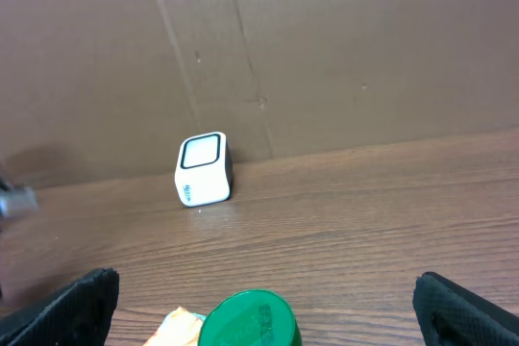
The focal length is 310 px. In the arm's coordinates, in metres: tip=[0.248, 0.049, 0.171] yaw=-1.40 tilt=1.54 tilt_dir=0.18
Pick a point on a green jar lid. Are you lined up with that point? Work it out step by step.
Green jar lid: at (252, 320)
Where the gripper would land, going straight down: below the picture
Error right in the picture ≈ -0.033 m
Error up in the picture ≈ 0.072 m
Picture right, in the arm's axes = (cos(yaw), sin(yaw)) = (cos(-1.40), sin(-1.40)) = (0.170, -0.985)
Picture up, in the arm's axes = (-sin(yaw), cos(yaw)) = (0.985, 0.170)
Move = error right · picture right + error up · picture up = -0.033 · (0.170, -0.985) + 0.072 · (0.985, 0.170) = (0.065, 0.045) m
New position = tip + move = (0.248, 0.049) + (0.065, 0.045) = (0.313, 0.094) m
Distance to move = √(0.065² + 0.045²) = 0.079 m
Lined up (within 0.02 m)? 0.079 ≥ 0.02, so no
